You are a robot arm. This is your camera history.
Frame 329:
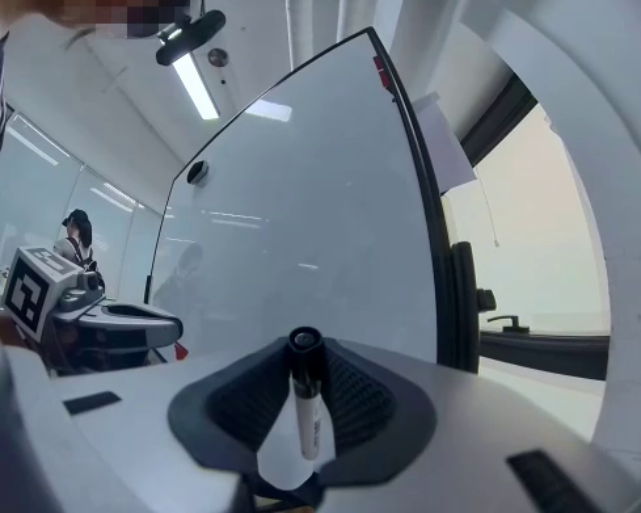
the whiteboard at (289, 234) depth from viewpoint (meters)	0.326
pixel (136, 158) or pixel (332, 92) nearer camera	pixel (332, 92)
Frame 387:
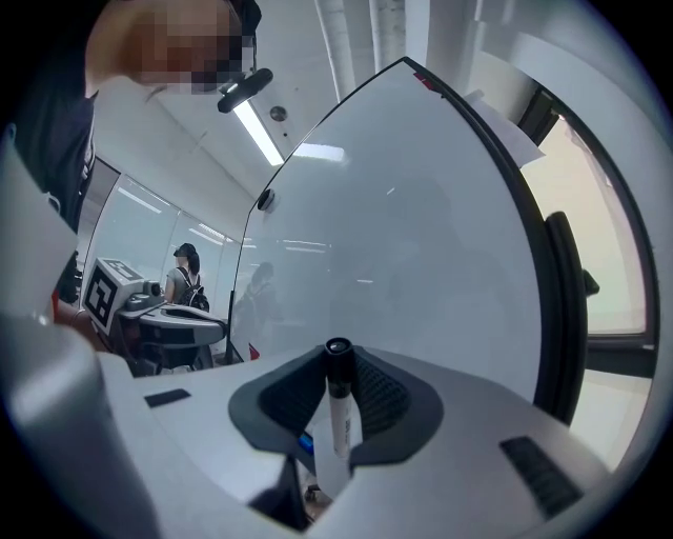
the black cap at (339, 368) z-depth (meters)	0.098
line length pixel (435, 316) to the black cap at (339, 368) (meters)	0.103
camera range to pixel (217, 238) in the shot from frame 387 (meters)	2.898
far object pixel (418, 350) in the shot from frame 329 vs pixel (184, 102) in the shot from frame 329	pixel (184, 102) in the shot from frame 329
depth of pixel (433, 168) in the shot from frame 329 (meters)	0.213
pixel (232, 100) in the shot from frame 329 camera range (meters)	1.944
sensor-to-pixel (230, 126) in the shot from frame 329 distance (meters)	0.608
